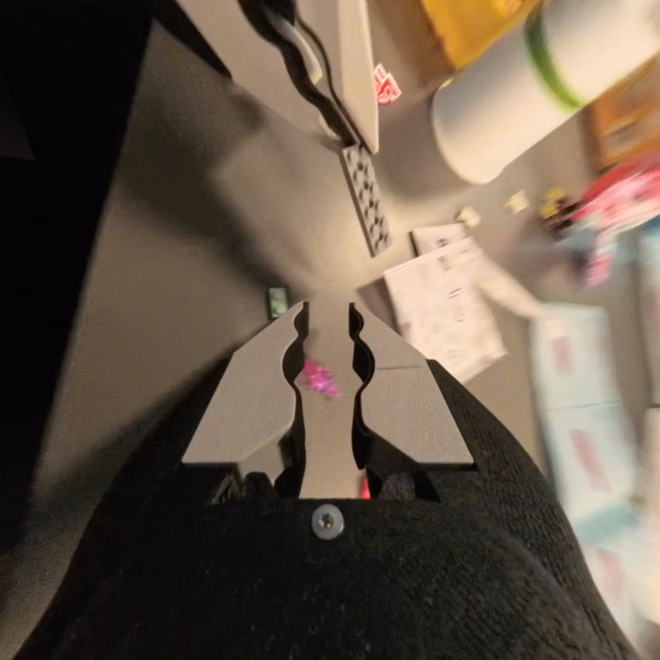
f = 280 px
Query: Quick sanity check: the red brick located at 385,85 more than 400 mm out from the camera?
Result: No.
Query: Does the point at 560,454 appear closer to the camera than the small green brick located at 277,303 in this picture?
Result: No.
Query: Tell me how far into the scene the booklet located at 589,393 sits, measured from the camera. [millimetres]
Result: Approx. 280 mm.
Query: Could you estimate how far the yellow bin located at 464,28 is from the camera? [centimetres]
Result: Approx. 21.3 cm.
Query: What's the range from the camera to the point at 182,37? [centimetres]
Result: Approx. 11.4 cm.
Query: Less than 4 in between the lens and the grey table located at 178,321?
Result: No.
